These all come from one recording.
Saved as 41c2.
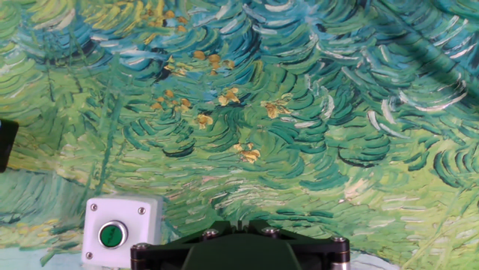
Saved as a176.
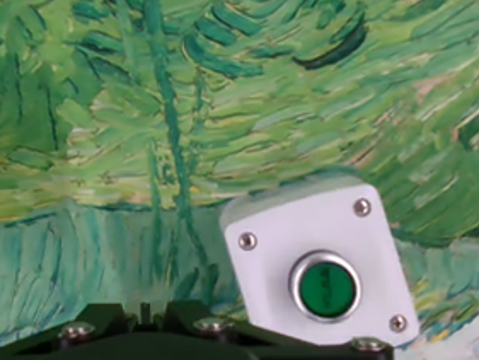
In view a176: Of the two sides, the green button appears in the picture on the right.
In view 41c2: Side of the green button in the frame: left.
